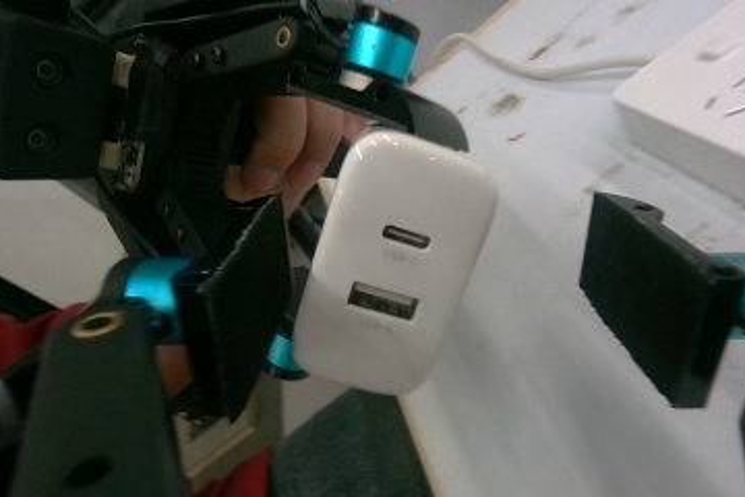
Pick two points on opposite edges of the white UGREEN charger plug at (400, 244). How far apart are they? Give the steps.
True size ≈ 5.7 cm
Endpoints: (357, 386), (431, 144)
Size in pixels = √((431 − 357)² + (386 − 144)²) = 253 px
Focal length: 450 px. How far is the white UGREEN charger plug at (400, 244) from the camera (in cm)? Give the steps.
Depth = focal length × true size ÷ size in pixels = 450 × 5.7 ÷ 253 = 10.1 cm
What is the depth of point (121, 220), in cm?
15.6
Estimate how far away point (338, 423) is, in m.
0.386
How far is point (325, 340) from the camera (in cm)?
10.3
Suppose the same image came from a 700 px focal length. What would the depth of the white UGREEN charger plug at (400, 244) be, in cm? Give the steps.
Depth = focal length × true size ÷ size in pixels = 700 × 5.7 ÷ 253 = 15.8 cm
